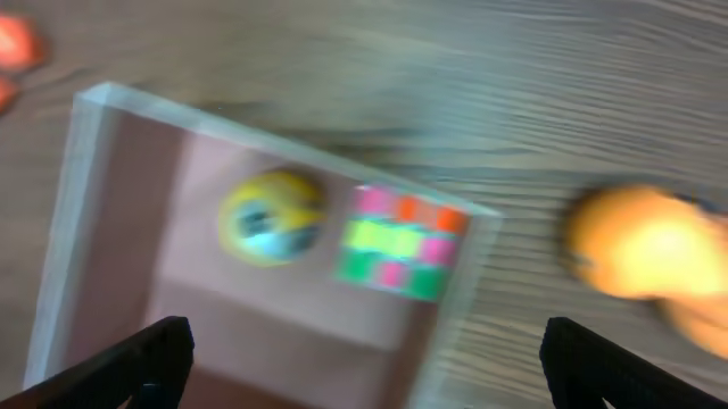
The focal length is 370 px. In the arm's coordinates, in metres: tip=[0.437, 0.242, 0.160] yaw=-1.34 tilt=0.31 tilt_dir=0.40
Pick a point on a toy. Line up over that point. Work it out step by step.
Toy: pixel (271, 209)
Where the gripper would land: (372, 243)
Gap right in the image: about -0.059 m
Gap up in the image: about 0.015 m
Image right, in the arm's axes = (cos(yaw), sin(yaw)) = (cos(-1.34), sin(-1.34)) = (0.229, -0.973)
Image up, in the arm's axes = (-sin(yaw), cos(yaw)) = (0.973, 0.229)
Move = gap right * image right + gap up * image up = -0.059 * (0.229, -0.973) + 0.015 * (0.973, 0.229) = (0.001, 0.061) m
Target = tip + move = (0.437, 0.242) + (0.001, 0.061) = (0.438, 0.303) m
Length of the move = sqrt(0.001^2 + 0.061^2) = 0.061 m
Lined up to begin with (within 0.02 m)? 0.061 >= 0.02, so no
